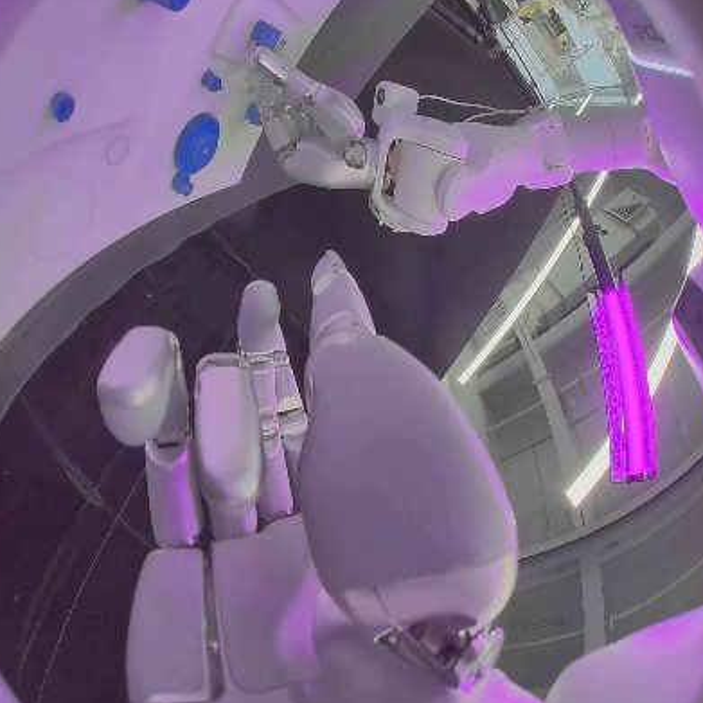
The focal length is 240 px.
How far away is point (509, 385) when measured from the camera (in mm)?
2584

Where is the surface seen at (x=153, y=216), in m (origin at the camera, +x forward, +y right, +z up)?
(0.211, -0.230, 0.132)

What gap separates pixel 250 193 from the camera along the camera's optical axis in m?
0.44

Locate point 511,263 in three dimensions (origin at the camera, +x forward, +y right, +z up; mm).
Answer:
(1209, 929, 415)

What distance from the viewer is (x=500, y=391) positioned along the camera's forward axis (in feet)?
8.67

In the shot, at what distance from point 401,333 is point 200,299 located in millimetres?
956

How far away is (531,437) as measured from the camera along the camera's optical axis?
2.33m

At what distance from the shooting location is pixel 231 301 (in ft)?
2.52

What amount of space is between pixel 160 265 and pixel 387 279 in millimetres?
956

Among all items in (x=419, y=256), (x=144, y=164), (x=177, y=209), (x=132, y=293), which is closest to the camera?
(x=144, y=164)

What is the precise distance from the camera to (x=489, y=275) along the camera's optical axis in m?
1.22

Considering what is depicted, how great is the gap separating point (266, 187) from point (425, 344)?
1.05m

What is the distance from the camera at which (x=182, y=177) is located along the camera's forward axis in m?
0.21

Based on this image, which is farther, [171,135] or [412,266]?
[412,266]

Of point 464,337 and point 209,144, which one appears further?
point 464,337

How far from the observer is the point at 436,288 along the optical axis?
1212mm

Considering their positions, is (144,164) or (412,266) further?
(412,266)

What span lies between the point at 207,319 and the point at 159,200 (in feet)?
1.84

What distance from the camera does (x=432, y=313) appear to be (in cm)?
125.8

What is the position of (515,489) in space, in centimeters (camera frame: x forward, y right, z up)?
(214.2, 180.9, -118.0)

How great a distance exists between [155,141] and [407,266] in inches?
44.26

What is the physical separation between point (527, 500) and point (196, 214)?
9.881ft

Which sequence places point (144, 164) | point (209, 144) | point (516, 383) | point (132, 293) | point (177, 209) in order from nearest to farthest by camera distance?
point (144, 164) < point (209, 144) < point (177, 209) < point (132, 293) < point (516, 383)
